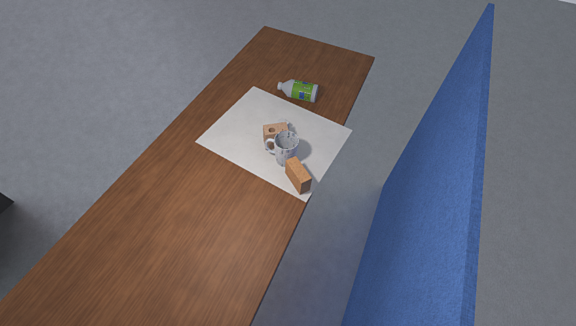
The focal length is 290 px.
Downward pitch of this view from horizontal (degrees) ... 54
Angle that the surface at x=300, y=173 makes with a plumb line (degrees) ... 89
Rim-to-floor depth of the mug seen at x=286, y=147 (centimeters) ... 9.7
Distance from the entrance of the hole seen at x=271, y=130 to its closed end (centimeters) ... 2.2
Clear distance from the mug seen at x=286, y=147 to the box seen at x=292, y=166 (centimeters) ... 1.0
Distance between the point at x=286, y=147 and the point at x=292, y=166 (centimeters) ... 12.5
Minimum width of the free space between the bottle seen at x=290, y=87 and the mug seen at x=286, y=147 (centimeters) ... 24.5
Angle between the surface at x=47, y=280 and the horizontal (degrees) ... 0
